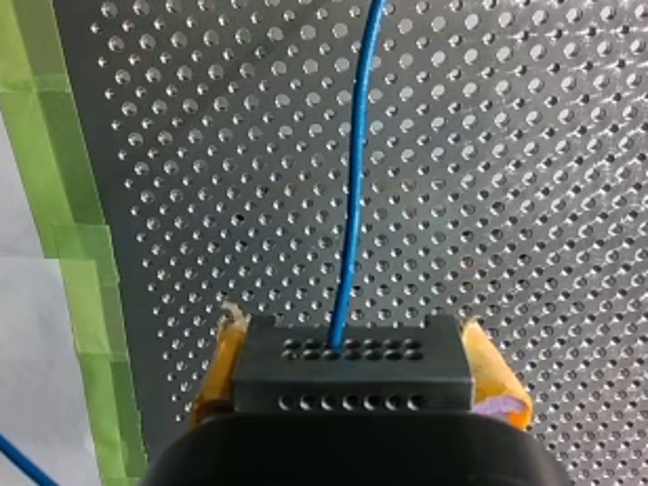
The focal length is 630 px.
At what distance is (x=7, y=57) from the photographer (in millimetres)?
410

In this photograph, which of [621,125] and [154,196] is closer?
[621,125]

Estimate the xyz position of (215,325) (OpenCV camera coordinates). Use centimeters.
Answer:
(-8.2, 6.2, 48.1)

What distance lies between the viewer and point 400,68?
1.307ft

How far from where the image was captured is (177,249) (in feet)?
1.501

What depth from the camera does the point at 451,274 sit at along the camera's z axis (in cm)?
45.4

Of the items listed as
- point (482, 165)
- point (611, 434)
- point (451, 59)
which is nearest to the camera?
point (451, 59)

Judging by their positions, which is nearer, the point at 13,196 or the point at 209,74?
the point at 209,74

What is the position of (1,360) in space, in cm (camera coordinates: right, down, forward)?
(-25.7, 9.4, 51.2)

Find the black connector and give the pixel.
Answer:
[356, 392]

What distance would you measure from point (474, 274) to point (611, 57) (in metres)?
0.165

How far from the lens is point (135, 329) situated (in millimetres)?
487

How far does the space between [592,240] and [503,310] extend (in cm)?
7.9

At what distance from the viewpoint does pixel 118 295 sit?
1.561ft

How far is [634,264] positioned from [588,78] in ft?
0.453

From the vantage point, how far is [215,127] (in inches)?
16.55

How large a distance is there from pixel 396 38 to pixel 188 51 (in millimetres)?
130

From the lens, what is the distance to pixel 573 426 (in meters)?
0.503
